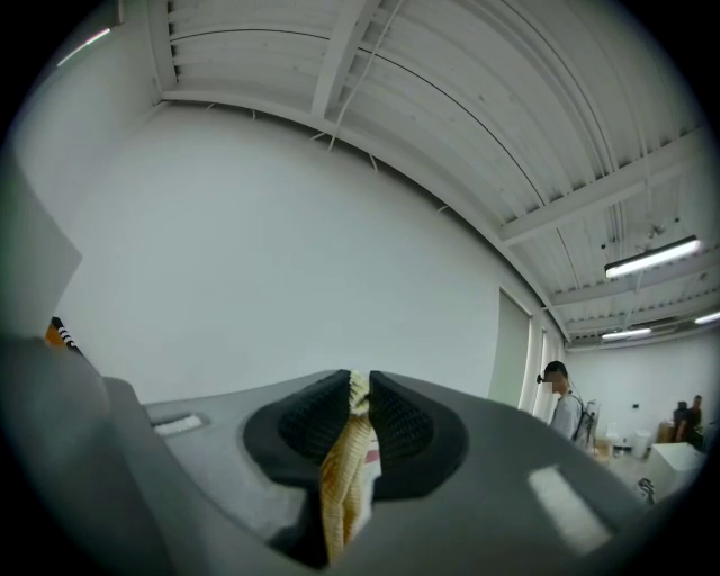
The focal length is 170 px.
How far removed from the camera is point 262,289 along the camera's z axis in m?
0.744

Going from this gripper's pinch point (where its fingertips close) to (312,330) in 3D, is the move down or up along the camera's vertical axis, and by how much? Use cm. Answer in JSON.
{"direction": "down", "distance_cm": 14.6}

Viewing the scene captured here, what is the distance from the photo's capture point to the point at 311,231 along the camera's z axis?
893 mm

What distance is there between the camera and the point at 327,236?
36.25 inches

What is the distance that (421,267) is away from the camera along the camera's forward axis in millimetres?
1123

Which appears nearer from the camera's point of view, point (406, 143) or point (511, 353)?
point (406, 143)

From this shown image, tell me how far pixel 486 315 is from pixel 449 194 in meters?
1.099

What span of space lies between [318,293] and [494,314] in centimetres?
160.1

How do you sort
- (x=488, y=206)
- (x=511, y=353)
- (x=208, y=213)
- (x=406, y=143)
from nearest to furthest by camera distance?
(x=208, y=213) < (x=406, y=143) < (x=488, y=206) < (x=511, y=353)

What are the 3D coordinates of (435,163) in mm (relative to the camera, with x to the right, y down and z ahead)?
(621, -1024, 1135)

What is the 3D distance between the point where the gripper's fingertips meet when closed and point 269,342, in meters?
0.751

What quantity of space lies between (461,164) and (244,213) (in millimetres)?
1579

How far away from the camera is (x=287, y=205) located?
0.872 m

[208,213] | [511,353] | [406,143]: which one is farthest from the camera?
[511,353]

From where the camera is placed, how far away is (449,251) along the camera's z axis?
127.9 centimetres

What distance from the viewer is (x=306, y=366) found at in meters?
0.743

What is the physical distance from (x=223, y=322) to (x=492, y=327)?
197.1 cm

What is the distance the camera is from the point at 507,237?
1.320 m

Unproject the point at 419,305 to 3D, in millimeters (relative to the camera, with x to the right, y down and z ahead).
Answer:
(377, 105, 1046)

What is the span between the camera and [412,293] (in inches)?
41.22

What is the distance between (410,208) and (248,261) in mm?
1161

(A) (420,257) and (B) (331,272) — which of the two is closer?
(B) (331,272)

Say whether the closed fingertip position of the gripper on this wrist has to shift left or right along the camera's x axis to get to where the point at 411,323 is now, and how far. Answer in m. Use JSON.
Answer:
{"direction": "right", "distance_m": 0.318}

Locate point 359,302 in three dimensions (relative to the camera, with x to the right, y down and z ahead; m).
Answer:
(-0.002, 0.071, 0.906)

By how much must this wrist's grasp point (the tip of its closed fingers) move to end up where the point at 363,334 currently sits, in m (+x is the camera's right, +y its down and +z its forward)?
(0.028, 0.188, 0.769)

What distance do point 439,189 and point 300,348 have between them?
1.473 m

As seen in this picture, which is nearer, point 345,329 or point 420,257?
point 345,329
